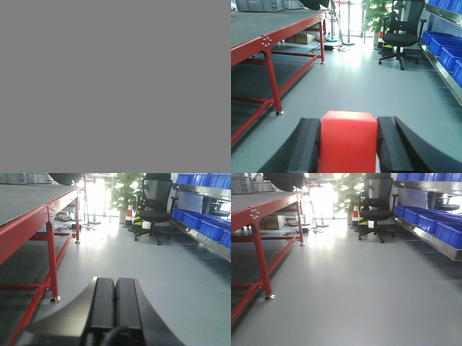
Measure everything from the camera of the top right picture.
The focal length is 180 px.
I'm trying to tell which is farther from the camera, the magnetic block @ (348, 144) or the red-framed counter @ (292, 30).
The red-framed counter.
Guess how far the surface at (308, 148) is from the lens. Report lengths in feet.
0.3 ft.
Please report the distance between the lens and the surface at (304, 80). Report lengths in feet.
7.7 ft.
